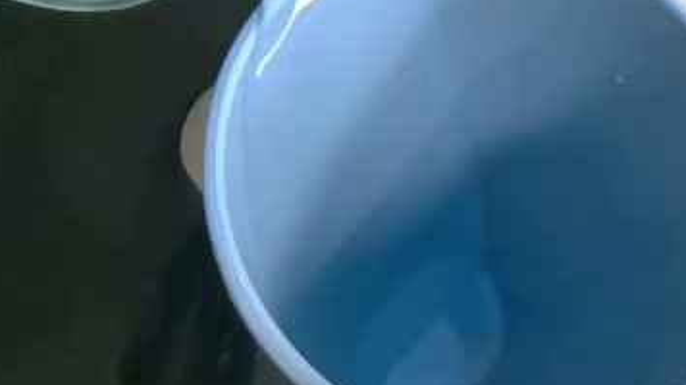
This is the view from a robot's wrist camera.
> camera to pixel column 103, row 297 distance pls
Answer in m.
0.274 m
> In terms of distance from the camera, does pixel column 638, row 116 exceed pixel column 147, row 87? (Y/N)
N
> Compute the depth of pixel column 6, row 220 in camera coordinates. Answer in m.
0.226 m
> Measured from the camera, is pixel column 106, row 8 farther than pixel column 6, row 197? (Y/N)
N
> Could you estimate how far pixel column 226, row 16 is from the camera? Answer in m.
0.255 m
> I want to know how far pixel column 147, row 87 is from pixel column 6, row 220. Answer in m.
0.067 m
